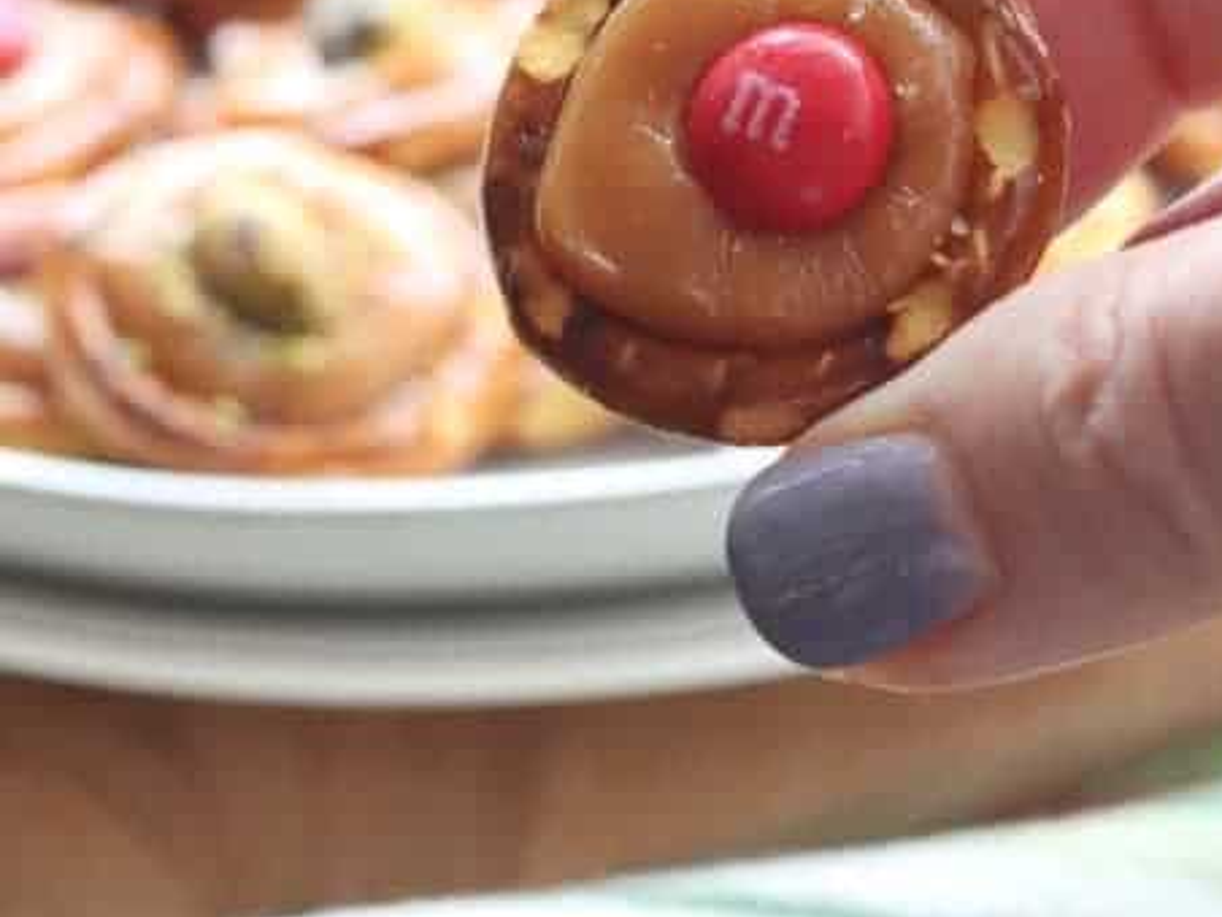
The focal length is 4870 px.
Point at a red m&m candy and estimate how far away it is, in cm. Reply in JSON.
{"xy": [790, 128], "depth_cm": 29.5}
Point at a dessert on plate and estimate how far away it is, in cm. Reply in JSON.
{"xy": [271, 315], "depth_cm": 40.5}
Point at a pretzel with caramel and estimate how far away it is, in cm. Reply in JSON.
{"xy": [771, 155], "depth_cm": 29.5}
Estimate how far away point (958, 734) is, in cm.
36.7
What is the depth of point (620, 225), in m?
0.298
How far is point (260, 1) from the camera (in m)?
0.461
